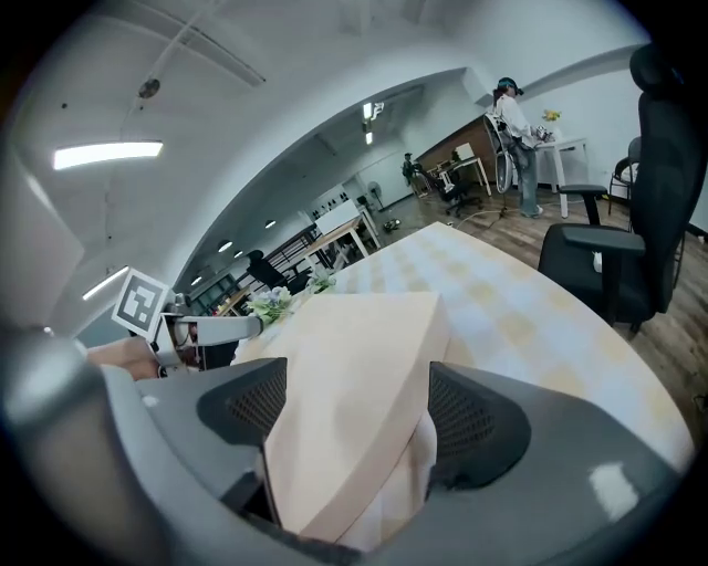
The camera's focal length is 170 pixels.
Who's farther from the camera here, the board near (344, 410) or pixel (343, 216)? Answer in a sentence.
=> Seen from the camera, of the board near (344, 410) and pixel (343, 216) the further one is pixel (343, 216).
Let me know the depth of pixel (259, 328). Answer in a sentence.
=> From where the picture was taken, pixel (259, 328) is about 17.9 centimetres away.
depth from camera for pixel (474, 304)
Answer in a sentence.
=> The distance between the camera and pixel (474, 304) comes out to 18.1 centimetres.
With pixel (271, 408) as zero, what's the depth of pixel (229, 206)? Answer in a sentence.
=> The depth gap between pixel (271, 408) and the farther pixel (229, 206) is 228.4 centimetres.
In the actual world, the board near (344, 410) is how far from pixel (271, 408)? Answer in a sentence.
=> The segment joining the board near (344, 410) and pixel (271, 408) has a length of 5.6 centimetres.
